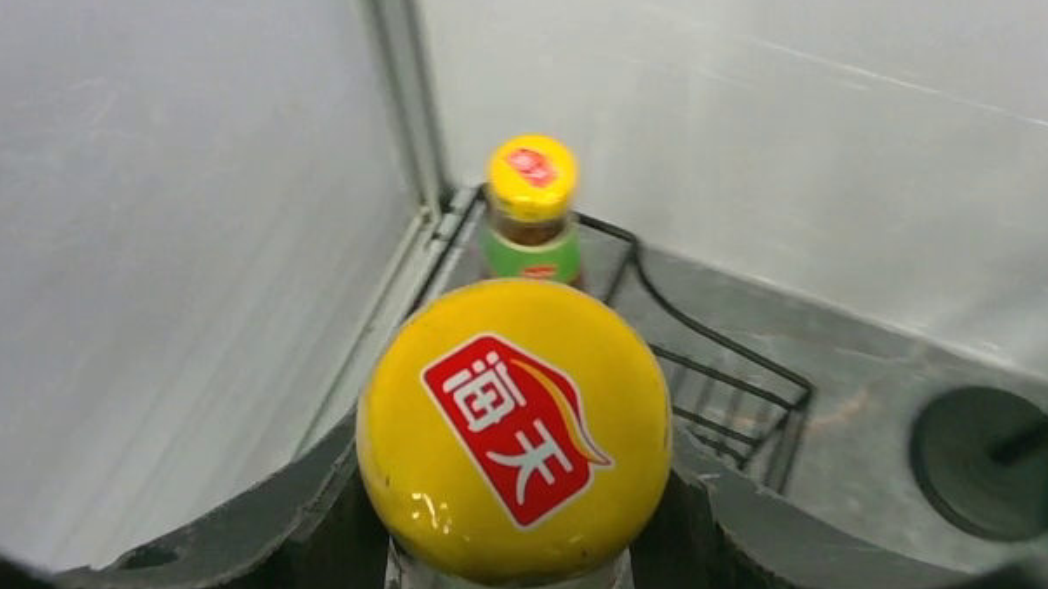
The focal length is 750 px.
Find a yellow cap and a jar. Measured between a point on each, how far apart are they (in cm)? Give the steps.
Yellow cap: pixel (513, 409), depth ≈ 8.9 cm
Jar: pixel (529, 247), depth ≈ 29.7 cm
Gap across the image ≈ 3.7 cm
Depth gap = 29.7 - 8.9 = 20.8 cm
Straight-line distance = √(gap across the image² + depth gap²) = √(3.7² + 20.8²) = 21.1 cm
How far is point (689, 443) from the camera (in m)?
0.114
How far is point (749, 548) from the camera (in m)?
0.076
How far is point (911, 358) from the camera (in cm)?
59.0
